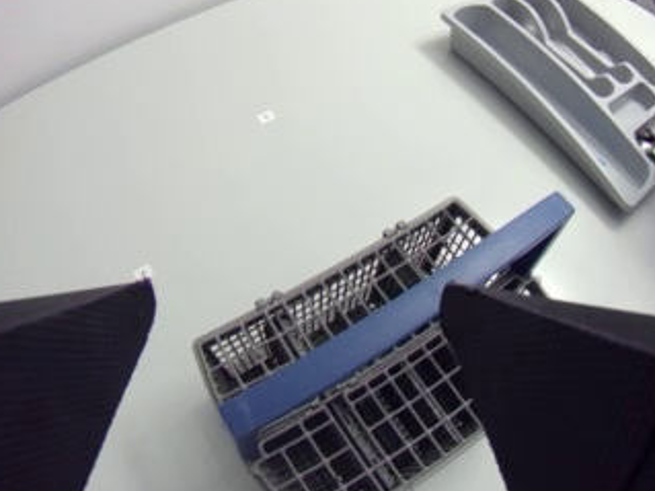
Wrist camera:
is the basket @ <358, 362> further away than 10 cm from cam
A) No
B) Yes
B) Yes
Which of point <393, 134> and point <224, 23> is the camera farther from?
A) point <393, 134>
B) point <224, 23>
B) point <224, 23>
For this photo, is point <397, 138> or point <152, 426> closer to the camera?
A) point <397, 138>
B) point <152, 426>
B) point <152, 426>
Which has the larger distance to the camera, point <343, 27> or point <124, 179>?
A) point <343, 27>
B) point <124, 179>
A) point <343, 27>
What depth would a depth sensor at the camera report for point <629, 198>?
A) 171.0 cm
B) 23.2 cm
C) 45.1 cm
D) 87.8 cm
C) 45.1 cm
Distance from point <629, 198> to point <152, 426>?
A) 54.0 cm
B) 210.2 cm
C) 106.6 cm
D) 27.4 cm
A) 54.0 cm
